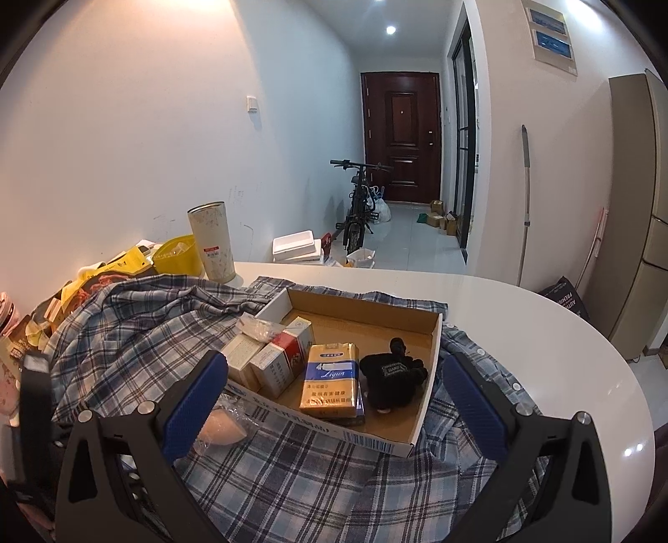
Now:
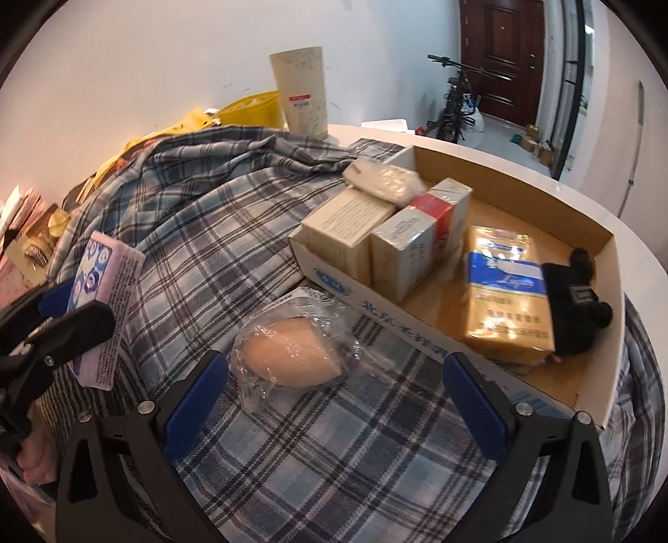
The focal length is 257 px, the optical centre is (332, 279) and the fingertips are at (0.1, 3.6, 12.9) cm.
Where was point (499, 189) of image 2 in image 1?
[346, 309]
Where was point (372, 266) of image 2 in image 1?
[256, 378]
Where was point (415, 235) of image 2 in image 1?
[271, 360]
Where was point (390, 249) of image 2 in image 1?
[259, 369]
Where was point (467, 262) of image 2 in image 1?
[306, 368]
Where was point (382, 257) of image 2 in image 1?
[258, 373]
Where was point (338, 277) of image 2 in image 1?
[238, 386]
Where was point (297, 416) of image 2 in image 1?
[228, 462]
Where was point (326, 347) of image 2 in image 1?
[235, 422]
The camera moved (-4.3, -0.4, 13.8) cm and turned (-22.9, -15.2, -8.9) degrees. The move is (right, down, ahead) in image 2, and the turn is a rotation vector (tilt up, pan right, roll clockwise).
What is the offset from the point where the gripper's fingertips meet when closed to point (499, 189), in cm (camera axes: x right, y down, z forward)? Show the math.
Same point in image 1: (346, 309)
Lens distortion: too large to triangulate
Depth by eye ≈ 20.2 cm
Right of the camera ≈ 16.3 cm
Down from the camera ≈ -8.8 cm
From the fingertips = (right, down, depth) − fingertips = (16.3, -8.8, 20.2) − (0.1, 3.6, 12.9) = (16.2, -12.4, 7.3) cm
Would the fingertips close on that exact spot? no
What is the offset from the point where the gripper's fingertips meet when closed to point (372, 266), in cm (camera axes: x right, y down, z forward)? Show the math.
Same point in image 1: (256, 378)
Lens distortion: too large to triangulate
Depth by eye ≈ 16.4 cm
Right of the camera = (x − centre x) × depth / focal length = (372 − 332) × 16.4 / 257 = 2.6 cm
Down from the camera = (y − centre y) × depth / focal length = (266 − 279) × 16.4 / 257 = -0.8 cm
From the fingertips = (right, down, depth) − fingertips = (2.6, -0.8, 16.4) − (0.1, 3.6, 12.9) = (2.5, -4.4, 3.5) cm
Would the fingertips close on that exact spot? no
